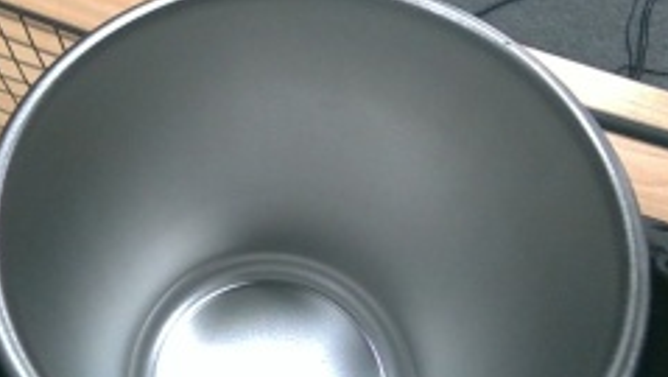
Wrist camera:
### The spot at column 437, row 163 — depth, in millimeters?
106 millimeters

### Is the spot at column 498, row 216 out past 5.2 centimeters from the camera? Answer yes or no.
yes

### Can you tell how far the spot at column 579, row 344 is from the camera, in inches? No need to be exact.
3 inches

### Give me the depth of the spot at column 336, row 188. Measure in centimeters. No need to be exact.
12 centimeters

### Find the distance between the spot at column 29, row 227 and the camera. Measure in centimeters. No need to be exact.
8 centimeters

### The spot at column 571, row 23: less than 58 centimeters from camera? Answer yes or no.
no

